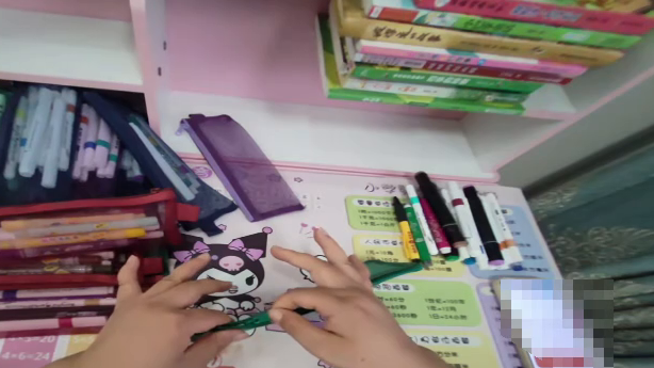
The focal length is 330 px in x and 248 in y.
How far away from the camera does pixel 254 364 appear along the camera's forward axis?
0.889 ft

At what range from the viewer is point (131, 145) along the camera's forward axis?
13.84 inches

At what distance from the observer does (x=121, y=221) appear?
10.43 inches

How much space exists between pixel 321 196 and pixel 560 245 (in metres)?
0.99

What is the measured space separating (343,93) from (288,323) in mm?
306

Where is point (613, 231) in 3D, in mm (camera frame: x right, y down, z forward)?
(709, 189, 1092)

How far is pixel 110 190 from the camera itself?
12.69 inches

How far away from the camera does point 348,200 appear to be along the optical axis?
476 mm

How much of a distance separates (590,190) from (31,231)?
1152mm

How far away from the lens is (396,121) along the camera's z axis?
0.64 meters

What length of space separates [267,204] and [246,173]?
0.07 m

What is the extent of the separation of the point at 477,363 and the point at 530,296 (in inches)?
5.05

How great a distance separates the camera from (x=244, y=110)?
539 millimetres

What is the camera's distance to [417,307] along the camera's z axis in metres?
0.39

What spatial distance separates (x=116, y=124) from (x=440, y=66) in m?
0.32

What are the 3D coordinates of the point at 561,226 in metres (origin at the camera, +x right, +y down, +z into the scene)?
(0.642, 0.187, 1.172)

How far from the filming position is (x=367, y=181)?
0.51 m

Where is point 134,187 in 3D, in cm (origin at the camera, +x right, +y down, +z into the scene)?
(-22.0, -0.2, 35.7)
